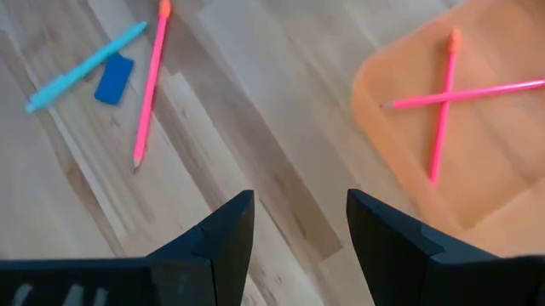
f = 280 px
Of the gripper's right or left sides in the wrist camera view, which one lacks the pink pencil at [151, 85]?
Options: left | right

right

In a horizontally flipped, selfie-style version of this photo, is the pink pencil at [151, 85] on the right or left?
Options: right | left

right

